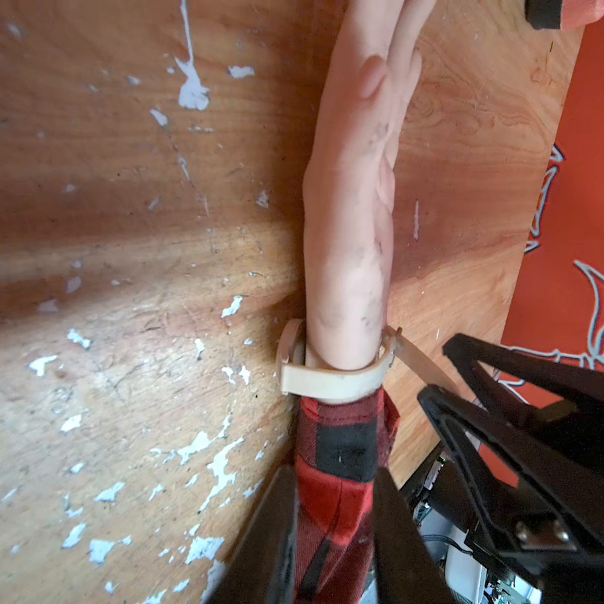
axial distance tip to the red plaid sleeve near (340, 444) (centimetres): 6
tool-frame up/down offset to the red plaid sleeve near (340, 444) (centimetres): down by 6
